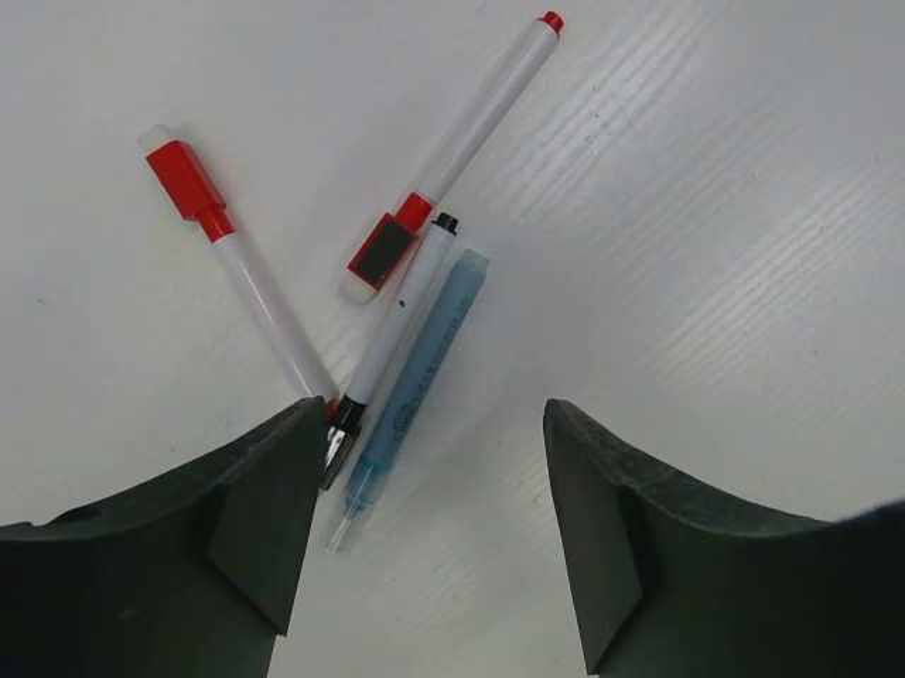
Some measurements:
Which direction, left or right, aligns the end effector with the red cap near (557, 27)?

Right.

How far is the white pen near (431, 253) from where the fingertips are?

The fingertips are 6.0 cm from the white pen near (431, 253).

Determine the left-right offset of the black cap near (447, 222) from the fingertips.

0.3 cm right, more or less.

